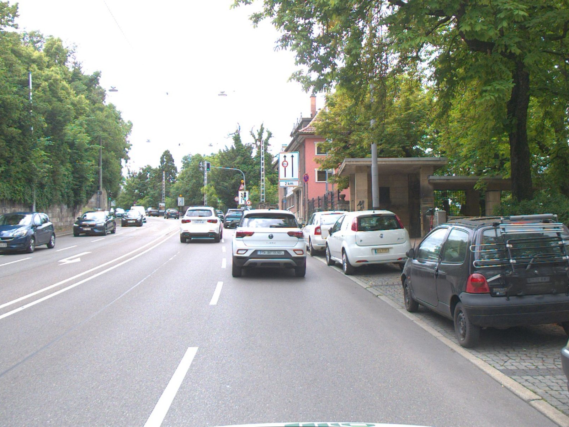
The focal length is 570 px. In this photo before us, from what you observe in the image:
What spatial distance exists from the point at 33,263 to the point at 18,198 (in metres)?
14.5

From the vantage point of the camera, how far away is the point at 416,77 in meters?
18.0

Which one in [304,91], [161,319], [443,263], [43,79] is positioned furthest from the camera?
[43,79]

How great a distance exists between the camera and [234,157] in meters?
76.8

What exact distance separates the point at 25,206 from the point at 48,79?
18.5m

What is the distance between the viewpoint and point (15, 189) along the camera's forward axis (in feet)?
98.2

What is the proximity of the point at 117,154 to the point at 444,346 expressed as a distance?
228ft

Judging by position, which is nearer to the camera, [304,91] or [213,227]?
[304,91]

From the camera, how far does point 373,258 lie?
44.8 ft

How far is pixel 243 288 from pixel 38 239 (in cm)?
1335

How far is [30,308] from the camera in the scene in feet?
30.7

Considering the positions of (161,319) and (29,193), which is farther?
(29,193)

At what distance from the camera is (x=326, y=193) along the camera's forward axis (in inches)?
1406

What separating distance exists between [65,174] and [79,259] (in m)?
20.3

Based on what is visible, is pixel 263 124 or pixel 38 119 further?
pixel 263 124

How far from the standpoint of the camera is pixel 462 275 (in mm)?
6841

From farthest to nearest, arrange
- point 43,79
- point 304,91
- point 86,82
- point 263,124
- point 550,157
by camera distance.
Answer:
point 263,124, point 86,82, point 43,79, point 550,157, point 304,91

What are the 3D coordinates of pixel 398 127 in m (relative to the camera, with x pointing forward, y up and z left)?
(27.53, 3.92, -5.50)

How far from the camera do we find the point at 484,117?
52.6 ft

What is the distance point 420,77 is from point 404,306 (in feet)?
34.0

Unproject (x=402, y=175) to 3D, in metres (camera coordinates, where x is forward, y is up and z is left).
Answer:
(28.24, 1.80, -5.85)

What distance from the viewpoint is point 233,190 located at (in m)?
75.4

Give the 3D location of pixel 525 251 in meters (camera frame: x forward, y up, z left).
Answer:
(7.96, -0.50, -3.38)
